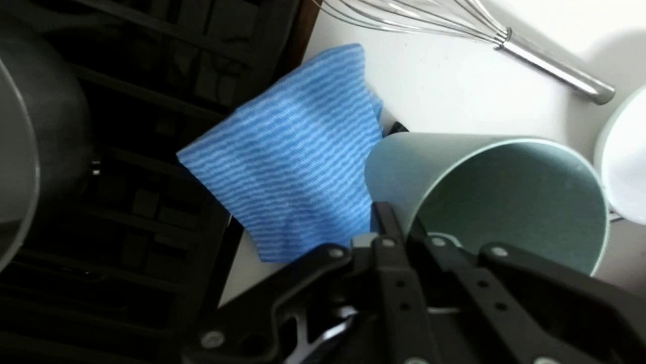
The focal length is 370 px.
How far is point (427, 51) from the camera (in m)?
0.32
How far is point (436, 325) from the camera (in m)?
0.09
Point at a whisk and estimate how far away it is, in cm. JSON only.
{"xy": [458, 18], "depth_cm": 31.3}
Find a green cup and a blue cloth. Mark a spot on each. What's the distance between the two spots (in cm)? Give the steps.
Green cup: at (507, 190), depth ≈ 19.7 cm
Blue cloth: at (276, 161), depth ≈ 26.9 cm
Gap in the image plane ≈ 13.4 cm
Depth gap = 26.9 - 19.7 = 7.2 cm
Straight-line distance = √(gap in the image plane² + depth gap²) = √(13.4² + 7.2²) = 15.2 cm
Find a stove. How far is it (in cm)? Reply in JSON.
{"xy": [113, 277], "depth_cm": 33.5}
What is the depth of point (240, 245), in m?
0.35
